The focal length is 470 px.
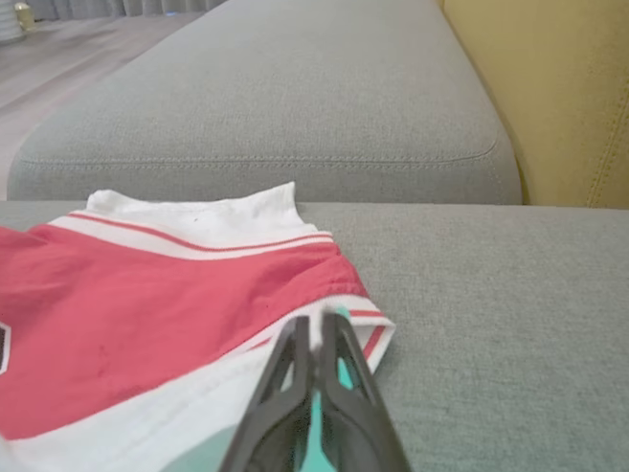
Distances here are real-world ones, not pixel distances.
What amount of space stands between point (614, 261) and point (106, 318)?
0.236 meters

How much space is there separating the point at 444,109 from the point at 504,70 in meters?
0.165

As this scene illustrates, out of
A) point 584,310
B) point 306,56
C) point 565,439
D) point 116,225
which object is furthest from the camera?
point 306,56

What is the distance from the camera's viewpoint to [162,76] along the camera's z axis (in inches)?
24.03

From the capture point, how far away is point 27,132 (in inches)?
63.03

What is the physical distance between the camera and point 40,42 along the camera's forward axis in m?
2.939

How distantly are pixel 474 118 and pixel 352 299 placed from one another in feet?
1.234

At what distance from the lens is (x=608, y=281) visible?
0.213 metres

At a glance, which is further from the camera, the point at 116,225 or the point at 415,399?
the point at 116,225

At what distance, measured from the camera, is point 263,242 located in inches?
9.37

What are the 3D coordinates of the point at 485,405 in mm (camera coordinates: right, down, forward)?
(57, 57, 152)

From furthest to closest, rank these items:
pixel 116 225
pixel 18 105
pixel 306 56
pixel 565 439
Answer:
pixel 18 105
pixel 306 56
pixel 116 225
pixel 565 439

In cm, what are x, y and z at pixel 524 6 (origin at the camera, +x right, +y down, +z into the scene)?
(23.0, -25.0, 54.5)

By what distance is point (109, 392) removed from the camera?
0.518ft

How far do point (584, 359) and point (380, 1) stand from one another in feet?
3.067

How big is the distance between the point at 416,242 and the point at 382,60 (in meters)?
0.425

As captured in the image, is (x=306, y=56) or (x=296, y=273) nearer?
(x=296, y=273)

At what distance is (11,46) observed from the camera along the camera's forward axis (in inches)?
115.53

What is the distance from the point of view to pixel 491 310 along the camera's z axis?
0.641 ft

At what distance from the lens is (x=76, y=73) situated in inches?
88.22

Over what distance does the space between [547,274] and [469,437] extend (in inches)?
4.24

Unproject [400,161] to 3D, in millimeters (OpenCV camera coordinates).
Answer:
(80, -69, 452)

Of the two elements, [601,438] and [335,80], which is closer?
[601,438]
